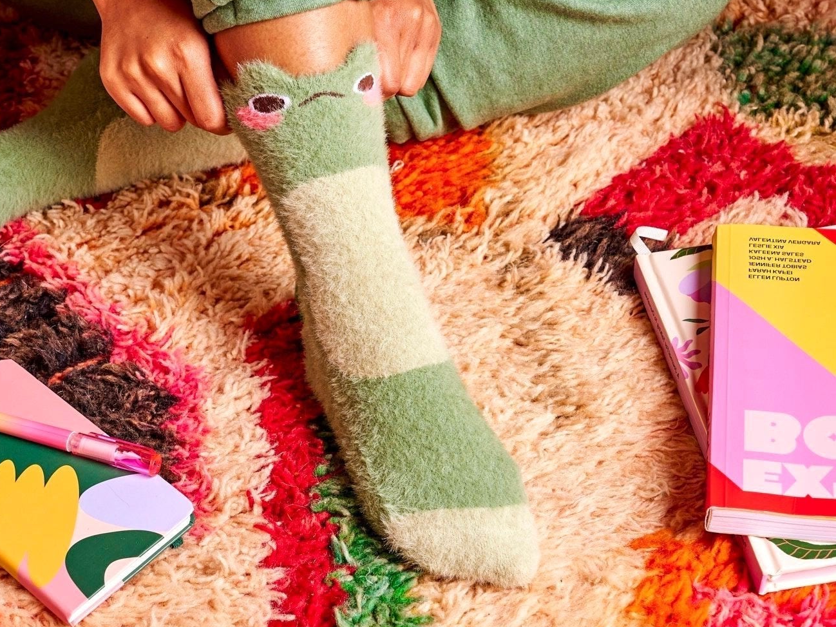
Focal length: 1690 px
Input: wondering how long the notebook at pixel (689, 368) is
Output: 227mm
